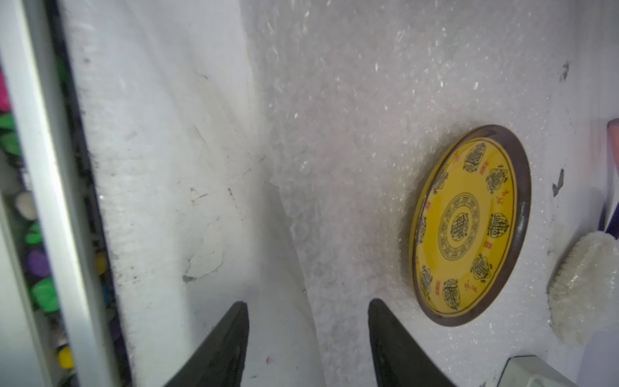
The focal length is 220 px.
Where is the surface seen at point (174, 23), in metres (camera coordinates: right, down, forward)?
(-0.056, -0.067, 0.092)

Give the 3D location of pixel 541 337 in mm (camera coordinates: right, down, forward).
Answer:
(351, 201, 322)

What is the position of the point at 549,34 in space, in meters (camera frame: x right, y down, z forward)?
(0.237, -0.143, 0.210)

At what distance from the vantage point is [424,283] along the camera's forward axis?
177 millimetres

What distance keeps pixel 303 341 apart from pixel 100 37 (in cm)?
18.0

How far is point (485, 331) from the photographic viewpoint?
0.248 meters

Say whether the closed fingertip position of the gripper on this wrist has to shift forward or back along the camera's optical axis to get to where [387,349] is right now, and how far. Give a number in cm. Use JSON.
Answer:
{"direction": "back", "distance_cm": 2.0}

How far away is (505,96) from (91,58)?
0.943 ft

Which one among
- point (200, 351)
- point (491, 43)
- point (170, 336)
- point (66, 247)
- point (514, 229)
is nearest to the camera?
point (200, 351)

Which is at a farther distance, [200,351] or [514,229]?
[514,229]

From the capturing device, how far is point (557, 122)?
0.802 feet

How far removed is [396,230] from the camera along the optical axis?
164mm

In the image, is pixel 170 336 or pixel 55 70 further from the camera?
pixel 170 336

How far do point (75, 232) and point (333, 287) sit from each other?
13.7 cm

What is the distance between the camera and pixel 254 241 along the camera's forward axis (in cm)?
12.1

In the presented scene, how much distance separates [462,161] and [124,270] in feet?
0.757

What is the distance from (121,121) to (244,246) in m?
0.076

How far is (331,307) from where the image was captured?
0.496 ft

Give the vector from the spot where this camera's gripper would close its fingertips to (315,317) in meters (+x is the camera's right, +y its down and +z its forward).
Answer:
(0.006, 0.028, 0.052)

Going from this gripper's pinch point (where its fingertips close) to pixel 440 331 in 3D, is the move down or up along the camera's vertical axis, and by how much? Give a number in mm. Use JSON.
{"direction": "down", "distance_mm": 77}

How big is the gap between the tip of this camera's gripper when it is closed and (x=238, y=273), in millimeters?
46

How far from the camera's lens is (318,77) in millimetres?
120

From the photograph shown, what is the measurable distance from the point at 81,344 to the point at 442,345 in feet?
0.911

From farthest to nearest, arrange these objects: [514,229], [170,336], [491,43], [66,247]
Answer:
[514,229] → [491,43] → [170,336] → [66,247]

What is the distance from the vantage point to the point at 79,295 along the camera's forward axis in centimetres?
9.3

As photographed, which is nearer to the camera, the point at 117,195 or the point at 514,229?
the point at 117,195

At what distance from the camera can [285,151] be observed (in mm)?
120
